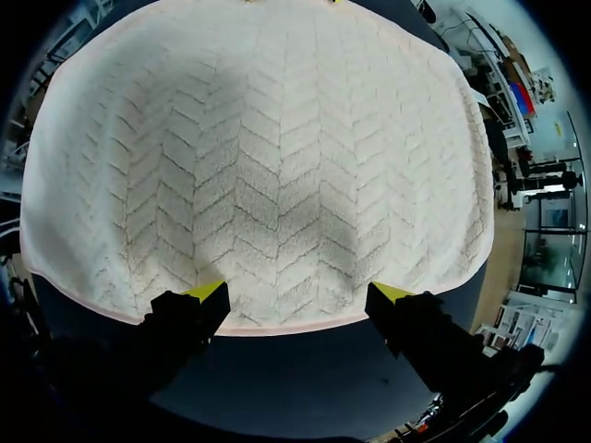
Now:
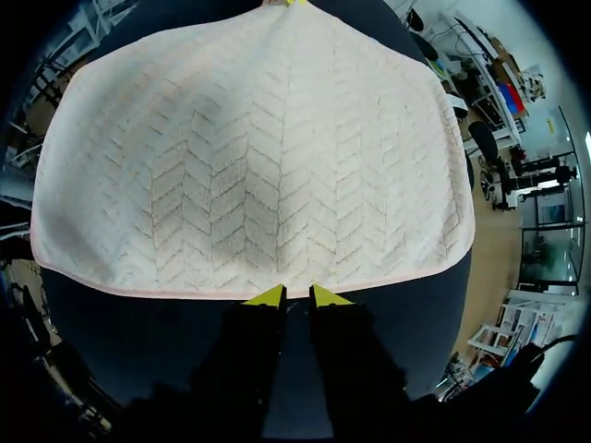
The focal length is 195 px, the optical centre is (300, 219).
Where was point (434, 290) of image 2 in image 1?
[451, 305]
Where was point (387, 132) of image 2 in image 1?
[411, 125]
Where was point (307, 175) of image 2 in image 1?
[319, 177]
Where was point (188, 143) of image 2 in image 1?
[165, 137]
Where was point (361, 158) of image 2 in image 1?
[384, 155]
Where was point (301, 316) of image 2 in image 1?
[308, 347]
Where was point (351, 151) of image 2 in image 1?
[372, 147]
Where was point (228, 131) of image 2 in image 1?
[215, 119]
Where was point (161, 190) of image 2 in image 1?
[133, 198]
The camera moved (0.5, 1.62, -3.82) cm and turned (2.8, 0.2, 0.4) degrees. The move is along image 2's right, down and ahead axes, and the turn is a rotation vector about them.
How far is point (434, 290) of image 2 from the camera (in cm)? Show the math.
Same point in image 1: (451, 305)
Lens distortion: too large to triangulate
Depth ≈ 19.4 cm
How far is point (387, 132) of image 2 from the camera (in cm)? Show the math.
Same point in image 1: (411, 125)
Lens distortion: too large to triangulate
Depth ≈ 18.6 cm
